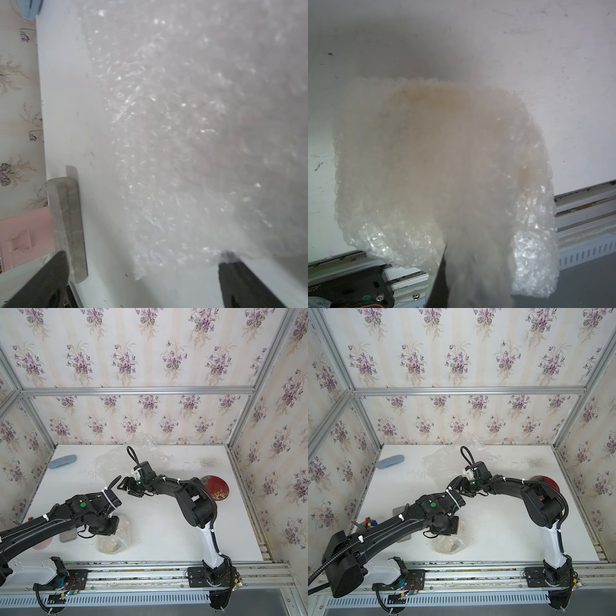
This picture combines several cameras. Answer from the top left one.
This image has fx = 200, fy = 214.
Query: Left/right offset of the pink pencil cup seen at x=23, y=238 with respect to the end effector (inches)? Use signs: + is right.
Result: -8.4
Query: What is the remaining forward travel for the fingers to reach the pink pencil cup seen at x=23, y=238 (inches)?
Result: 7.6
